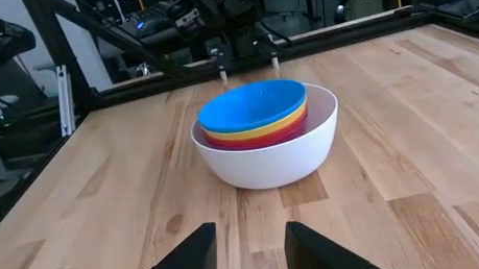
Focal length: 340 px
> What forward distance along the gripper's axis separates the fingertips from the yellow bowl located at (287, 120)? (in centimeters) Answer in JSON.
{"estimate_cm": 23.4}
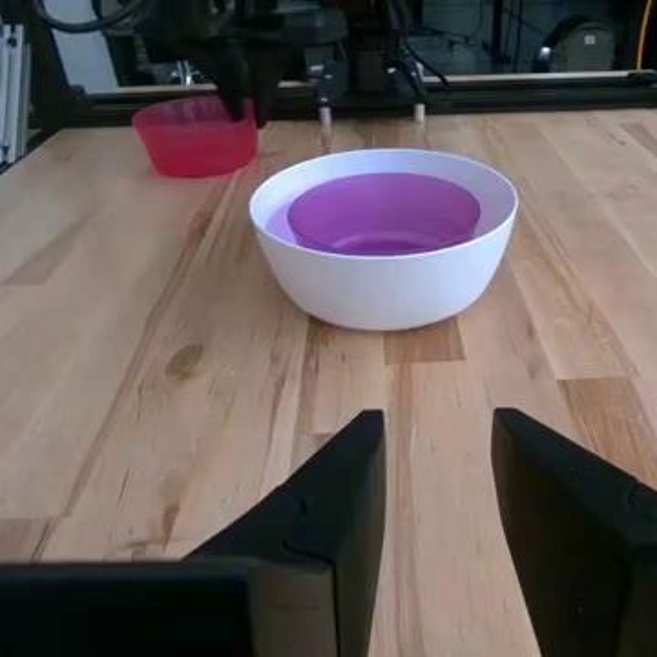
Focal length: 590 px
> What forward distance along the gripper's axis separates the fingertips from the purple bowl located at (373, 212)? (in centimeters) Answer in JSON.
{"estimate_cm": 33.0}
